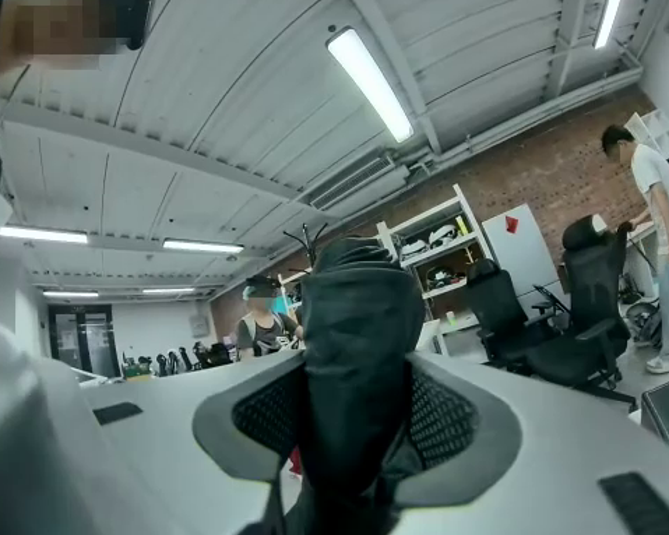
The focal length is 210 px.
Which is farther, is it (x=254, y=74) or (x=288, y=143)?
(x=288, y=143)

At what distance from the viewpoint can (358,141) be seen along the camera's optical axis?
2.29 m

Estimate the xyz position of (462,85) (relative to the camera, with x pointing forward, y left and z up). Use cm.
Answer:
(157.8, -137.1, 198.7)

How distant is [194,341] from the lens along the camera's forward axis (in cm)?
563.3

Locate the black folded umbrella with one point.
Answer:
[358, 326]

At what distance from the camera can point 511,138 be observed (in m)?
2.03

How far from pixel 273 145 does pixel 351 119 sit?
2.912 ft

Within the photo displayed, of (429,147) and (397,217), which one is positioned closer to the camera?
(429,147)

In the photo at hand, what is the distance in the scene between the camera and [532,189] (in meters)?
1.95

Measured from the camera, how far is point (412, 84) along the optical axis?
137.3cm

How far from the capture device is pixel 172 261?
406.0 centimetres

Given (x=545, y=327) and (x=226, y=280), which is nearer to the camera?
(x=545, y=327)

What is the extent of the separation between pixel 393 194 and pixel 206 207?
9.027ft

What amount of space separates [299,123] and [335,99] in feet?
1.42

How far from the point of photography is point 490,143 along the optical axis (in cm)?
204.9

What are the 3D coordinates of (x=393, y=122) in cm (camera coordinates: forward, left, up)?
(157.8, -50.0, 129.0)

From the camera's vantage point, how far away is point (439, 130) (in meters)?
2.29

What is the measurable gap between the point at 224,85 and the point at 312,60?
727 mm
